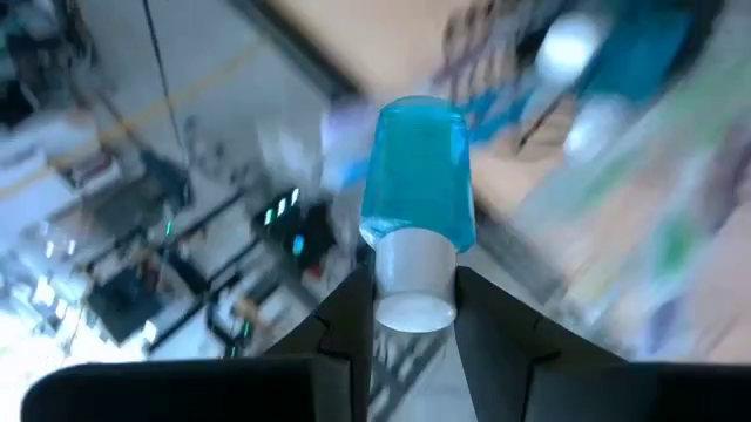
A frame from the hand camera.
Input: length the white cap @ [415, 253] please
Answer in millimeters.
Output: I'd guess 27 mm.
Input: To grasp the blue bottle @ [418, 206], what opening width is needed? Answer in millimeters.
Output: My estimate is 34 mm.
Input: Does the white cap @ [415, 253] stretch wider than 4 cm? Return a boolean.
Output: False
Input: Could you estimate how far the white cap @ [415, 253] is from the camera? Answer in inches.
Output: 3.8 in or so.
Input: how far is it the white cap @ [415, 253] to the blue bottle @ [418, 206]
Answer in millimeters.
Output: It's about 16 mm.
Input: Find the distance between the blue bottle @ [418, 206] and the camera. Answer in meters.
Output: 0.106 m or so.
